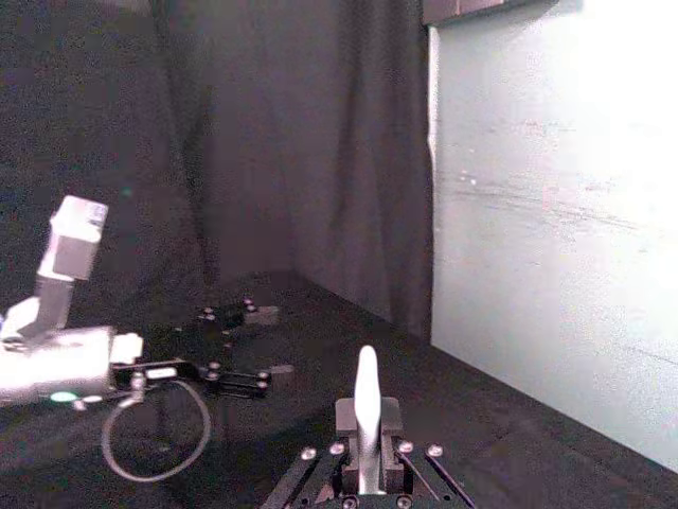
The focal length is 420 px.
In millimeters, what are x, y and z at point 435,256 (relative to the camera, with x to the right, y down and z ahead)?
(223, 1, 952)

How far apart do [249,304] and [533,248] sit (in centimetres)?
55.6

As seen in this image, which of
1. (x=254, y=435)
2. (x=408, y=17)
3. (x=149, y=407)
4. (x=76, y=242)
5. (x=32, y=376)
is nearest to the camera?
(x=76, y=242)

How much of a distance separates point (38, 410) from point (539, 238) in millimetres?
786

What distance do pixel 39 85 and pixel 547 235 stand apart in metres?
0.852

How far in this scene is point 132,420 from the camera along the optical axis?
0.456 m

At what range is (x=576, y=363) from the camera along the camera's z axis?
29.04 inches

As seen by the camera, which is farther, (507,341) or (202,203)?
(507,341)

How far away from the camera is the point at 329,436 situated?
430 millimetres

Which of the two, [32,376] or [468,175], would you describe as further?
[468,175]

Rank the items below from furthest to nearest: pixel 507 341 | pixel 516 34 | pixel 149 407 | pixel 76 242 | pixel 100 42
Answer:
pixel 507 341 > pixel 516 34 > pixel 100 42 > pixel 149 407 > pixel 76 242

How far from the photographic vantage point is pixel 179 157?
74.5cm

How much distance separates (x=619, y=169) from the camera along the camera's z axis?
0.619 meters

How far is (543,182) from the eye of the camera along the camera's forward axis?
71.5cm

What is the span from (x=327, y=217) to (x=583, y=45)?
0.537 metres

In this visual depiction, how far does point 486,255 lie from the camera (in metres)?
0.842

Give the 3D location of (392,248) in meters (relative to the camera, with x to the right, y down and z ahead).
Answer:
(0.122, -0.015, 0.936)

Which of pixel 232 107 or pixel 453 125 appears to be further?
pixel 453 125

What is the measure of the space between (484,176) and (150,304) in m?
0.681

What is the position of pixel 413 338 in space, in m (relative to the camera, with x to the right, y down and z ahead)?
(0.109, 0.120, 0.604)

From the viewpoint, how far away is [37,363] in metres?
0.321

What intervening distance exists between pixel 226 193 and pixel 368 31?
0.418m

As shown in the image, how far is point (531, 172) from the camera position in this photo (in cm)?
72.8
